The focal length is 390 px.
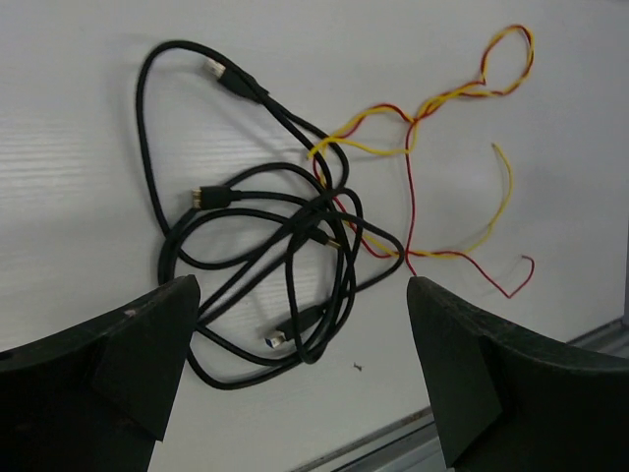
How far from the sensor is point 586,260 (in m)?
0.542

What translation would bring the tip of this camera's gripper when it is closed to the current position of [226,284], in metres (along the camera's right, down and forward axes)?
(-0.059, 0.015, 0.127)

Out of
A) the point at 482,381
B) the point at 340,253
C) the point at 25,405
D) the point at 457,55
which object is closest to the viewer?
the point at 25,405

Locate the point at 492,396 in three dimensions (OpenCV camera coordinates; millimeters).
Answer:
(36, 32, 79)

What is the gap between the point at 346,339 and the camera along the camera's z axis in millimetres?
341

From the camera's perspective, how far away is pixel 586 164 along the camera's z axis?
519 millimetres

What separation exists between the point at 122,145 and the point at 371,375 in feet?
0.920

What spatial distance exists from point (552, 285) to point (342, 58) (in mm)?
405

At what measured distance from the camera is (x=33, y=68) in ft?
0.695

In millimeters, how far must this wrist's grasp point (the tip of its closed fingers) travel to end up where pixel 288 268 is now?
98

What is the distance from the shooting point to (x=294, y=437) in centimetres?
32.2

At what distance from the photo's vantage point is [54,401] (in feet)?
0.226

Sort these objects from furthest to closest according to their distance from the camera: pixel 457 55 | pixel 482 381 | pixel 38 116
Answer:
1. pixel 457 55
2. pixel 38 116
3. pixel 482 381

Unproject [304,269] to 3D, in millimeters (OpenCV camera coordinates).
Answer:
(-11, 23, 312)

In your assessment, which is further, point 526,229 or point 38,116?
point 526,229

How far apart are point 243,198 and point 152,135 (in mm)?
70

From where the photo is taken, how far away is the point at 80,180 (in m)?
0.228

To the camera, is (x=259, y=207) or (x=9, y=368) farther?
(x=259, y=207)

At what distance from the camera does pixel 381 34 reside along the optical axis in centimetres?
32.9

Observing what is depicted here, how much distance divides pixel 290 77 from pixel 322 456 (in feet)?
1.052

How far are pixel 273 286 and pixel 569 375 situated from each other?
0.255 meters

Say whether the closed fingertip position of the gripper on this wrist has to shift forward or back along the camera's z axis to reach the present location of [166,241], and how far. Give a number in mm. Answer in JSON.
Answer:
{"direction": "forward", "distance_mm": 100}

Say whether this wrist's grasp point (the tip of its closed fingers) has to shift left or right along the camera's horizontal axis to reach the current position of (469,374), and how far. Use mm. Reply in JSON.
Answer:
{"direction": "right", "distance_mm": 42}

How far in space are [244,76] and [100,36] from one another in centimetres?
8.6

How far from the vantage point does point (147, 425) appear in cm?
10.6

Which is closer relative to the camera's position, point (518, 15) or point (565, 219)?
point (518, 15)

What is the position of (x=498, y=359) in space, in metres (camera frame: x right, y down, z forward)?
(0.037, 0.024, 0.077)
